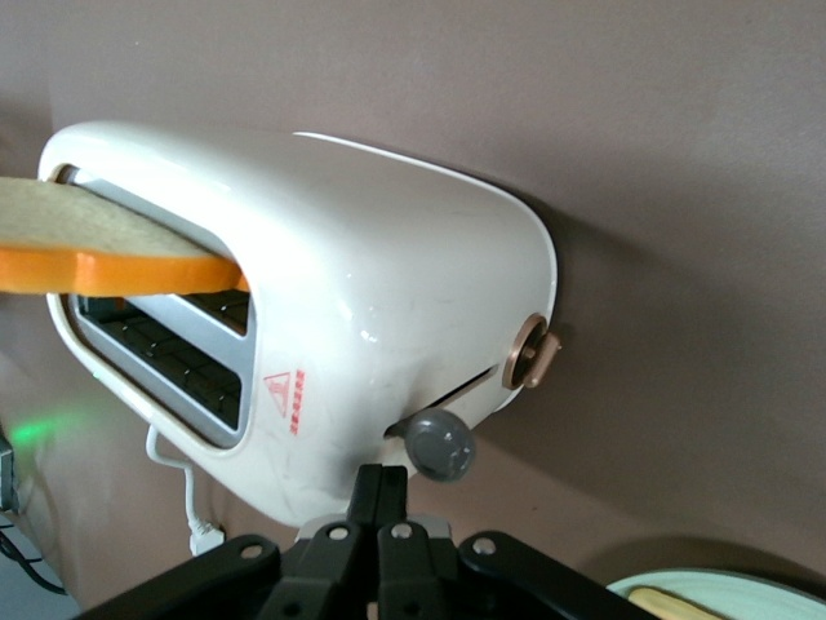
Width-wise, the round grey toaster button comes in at 2 centimetres.
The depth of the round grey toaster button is 15 centimetres.
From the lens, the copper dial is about 24 centimetres away.
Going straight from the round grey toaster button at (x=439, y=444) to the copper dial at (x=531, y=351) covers 10 centimetres.
